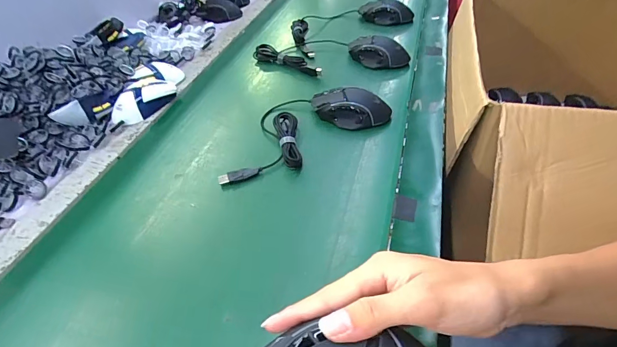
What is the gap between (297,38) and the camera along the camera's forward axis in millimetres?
728

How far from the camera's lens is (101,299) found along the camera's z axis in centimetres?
35.4

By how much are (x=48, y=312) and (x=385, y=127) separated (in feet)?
1.486

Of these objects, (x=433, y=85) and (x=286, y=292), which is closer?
(x=286, y=292)

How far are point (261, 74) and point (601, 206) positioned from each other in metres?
0.539

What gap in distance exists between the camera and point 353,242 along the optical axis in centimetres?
38.5

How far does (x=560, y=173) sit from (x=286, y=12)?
2.463ft

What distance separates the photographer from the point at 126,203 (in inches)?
17.83

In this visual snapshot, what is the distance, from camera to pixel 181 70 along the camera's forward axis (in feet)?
2.261

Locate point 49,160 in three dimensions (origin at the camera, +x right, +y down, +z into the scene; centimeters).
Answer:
(-36.6, -1.9, 50.4)

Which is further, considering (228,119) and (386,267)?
(228,119)

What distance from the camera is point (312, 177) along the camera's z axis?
0.454 metres

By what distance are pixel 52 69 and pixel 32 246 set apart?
1.087 feet

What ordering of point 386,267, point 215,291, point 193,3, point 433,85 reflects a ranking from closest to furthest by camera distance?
point 386,267 < point 215,291 < point 433,85 < point 193,3

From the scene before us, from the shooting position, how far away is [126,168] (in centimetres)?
50.6

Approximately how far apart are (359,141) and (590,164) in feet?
0.859

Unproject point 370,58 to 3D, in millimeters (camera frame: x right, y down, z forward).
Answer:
(111, -205, 638)

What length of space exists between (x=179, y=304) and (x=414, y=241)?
0.805 feet

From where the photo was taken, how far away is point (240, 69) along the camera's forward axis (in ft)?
2.236

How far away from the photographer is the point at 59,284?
1.218 feet

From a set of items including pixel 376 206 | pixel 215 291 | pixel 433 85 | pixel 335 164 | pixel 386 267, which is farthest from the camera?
pixel 433 85

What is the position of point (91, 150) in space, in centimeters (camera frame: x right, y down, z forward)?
(-32.3, -3.4, 53.1)

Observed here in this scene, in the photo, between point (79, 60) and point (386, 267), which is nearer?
point (386, 267)
